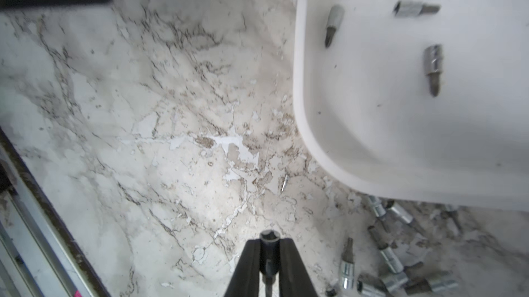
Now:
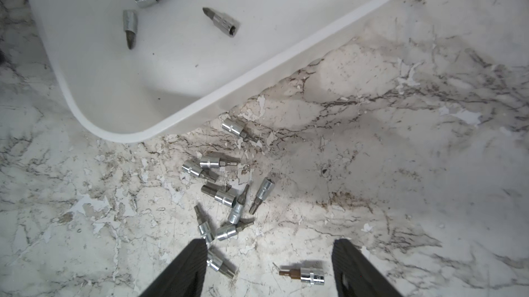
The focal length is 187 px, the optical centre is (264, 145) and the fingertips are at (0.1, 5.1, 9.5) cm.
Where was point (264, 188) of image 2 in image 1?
[445, 284]
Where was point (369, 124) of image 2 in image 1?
out of view
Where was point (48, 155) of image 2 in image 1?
[225, 70]
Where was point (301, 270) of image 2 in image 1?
out of view
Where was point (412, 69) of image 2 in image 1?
out of view
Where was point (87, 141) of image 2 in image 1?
[274, 87]
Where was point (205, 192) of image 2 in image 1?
[374, 236]
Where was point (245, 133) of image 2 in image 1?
[448, 211]
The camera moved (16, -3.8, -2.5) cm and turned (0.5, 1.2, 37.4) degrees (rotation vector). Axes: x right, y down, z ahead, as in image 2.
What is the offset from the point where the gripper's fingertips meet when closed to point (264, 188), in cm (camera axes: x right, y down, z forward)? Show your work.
In image 1: (445, 284)
Lens distortion: small
Without the rotation = (445, 284) rotated by (-0.5, -1.2, -37.4) degrees = (485, 148)
Parallax in x = 485 - 264 = 221 px
Pixels from centre = 485 - 264 = 221 px
Depth = (focal length × move right - pixels from centre × move ahead) / parallax = (187 × 16 - 221 × (-2.5)) / 221 = (2992 - (-552.5)) / 221 = 3544.5 / 221 = 16.0 cm
Right of the camera ≈ 0.0 cm
Down from the camera ≈ 3.5 cm
From the fingertips = (right, down, depth) - fingertips = (0.0, 3.5, 16.0) - (0.1, 5.1, 9.5) = (-0.1, -1.6, 6.5) cm
If I closed now, would that point be between the fingertips? no
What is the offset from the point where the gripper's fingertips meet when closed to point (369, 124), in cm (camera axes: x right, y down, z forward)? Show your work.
In image 1: out of view, so can't triangulate
Depth ≈ 16.3 cm
Right of the camera = (x - centre x) × depth / focal length = (369 - 264) × 16.3 / 187 = 9.2 cm
Down from the camera = (y - centre y) × depth / focal length = (124 - 145) × 16.3 / 187 = -1.8 cm
From the fingertips = (right, down, depth) - fingertips = (9.2, -1.8, 16.3) - (0.1, 5.1, 9.5) = (9.1, -6.9, 6.8) cm
If I closed now, would that point be between the fingertips? no
